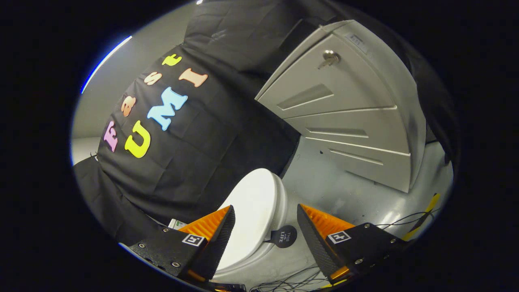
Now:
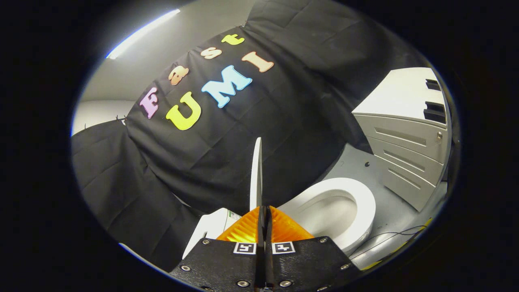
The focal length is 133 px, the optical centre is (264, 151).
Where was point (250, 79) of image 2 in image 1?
[186, 97]
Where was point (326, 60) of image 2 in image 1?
[250, 59]
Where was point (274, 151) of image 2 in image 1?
[222, 161]
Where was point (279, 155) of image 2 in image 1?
[228, 164]
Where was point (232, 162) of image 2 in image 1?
[186, 178]
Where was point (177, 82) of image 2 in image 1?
[128, 112]
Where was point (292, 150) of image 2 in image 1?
[240, 155]
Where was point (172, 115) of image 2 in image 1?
[129, 145]
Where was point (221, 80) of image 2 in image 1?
[162, 103]
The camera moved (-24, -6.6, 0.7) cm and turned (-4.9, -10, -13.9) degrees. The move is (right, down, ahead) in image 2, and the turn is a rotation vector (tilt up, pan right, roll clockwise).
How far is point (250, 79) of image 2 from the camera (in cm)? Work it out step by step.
In image 1: (186, 97)
Lens distortion: too large to triangulate
Depth ≈ 94.7 cm
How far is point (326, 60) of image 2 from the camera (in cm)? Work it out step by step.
In image 1: (250, 59)
Lens distortion: too large to triangulate
Depth ≈ 69.1 cm
